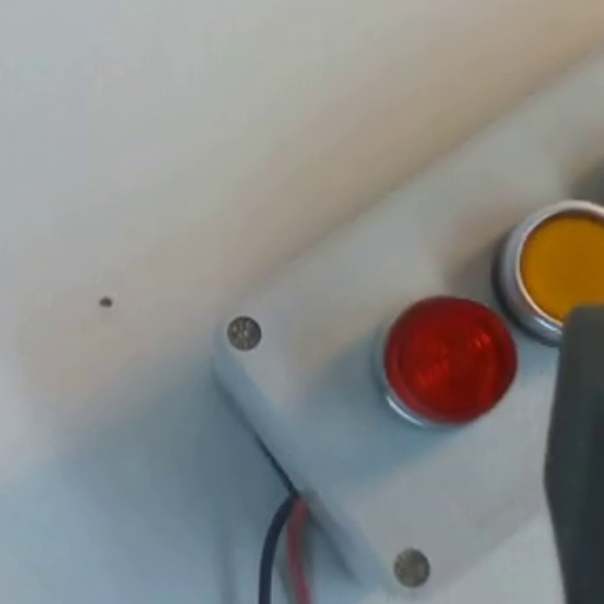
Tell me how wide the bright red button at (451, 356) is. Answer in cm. about 2.6cm
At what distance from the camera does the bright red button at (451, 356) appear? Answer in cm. about 24.8cm
